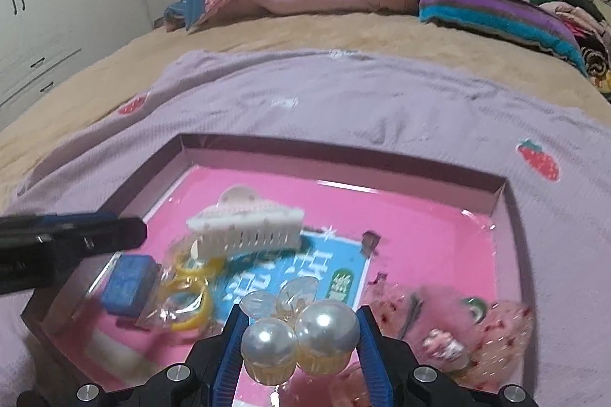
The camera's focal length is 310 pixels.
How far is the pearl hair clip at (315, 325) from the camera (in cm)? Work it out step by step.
True size: about 4.0 cm
Edge pixels: (241, 339), (357, 318)
Size in the image = sqrt((357 - 241)^2 + (339 - 318)^2) = 118 px
Depth = focal length * true size / size in the image = 310 * 4.0 / 118 = 10.5 cm
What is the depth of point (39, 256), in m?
0.086
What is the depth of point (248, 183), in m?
0.274
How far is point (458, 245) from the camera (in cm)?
20.9
